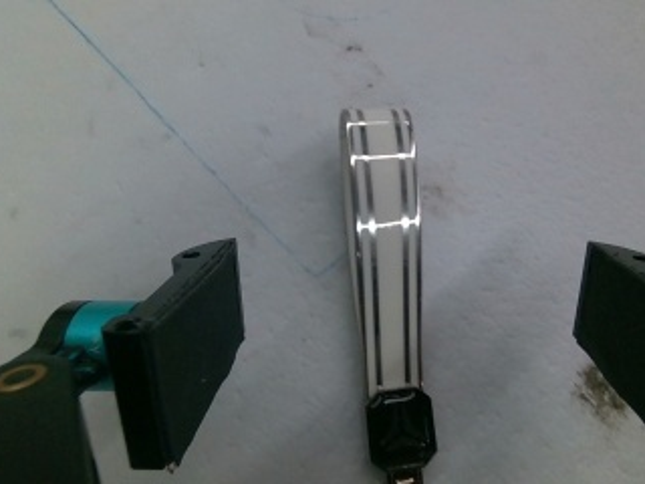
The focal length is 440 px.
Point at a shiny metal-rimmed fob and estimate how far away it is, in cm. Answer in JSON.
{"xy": [377, 136], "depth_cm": 11.0}
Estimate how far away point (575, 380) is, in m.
0.122
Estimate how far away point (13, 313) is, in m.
0.106
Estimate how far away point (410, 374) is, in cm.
10.7
